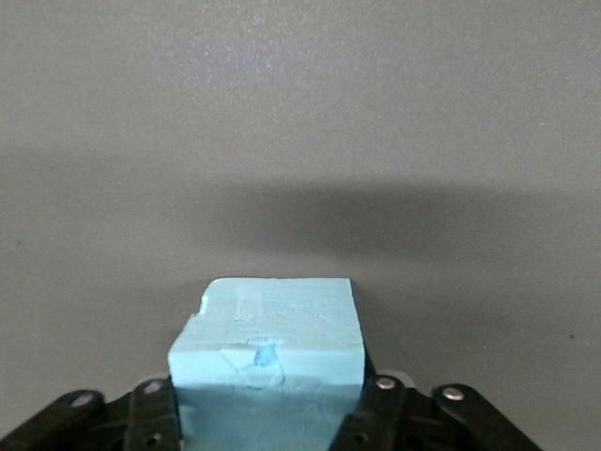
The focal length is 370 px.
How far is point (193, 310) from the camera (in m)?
0.165
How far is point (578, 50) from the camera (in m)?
0.131
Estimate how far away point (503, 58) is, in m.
0.133
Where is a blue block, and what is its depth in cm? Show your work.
Location: (268, 361)
Endpoints: (169, 364), (363, 364)
Span in pixels = 363 - 169 = 194 px
Physical span ~ 6.0 cm
Depth = focal length * physical span / span in pixels = 370 * 6.0 / 194 = 11.4 cm
